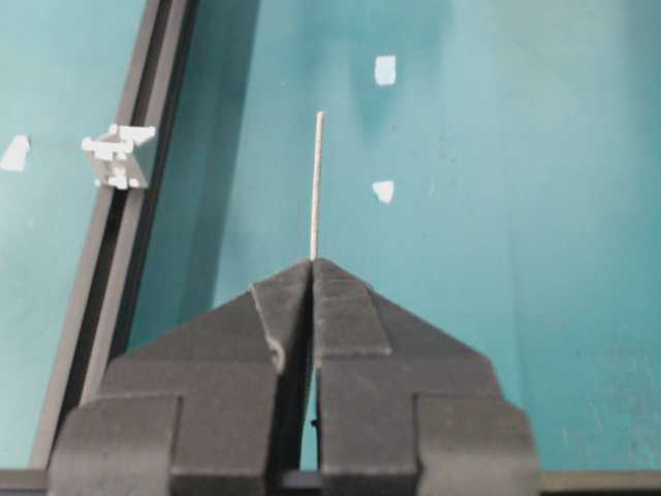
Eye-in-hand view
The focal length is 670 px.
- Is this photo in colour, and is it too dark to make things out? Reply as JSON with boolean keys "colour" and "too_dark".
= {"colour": true, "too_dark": false}
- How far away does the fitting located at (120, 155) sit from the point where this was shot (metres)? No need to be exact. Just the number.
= 0.25
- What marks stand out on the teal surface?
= Small white patches
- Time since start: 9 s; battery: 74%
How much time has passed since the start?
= 9 s
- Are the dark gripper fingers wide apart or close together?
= The gripper fingers are close together.
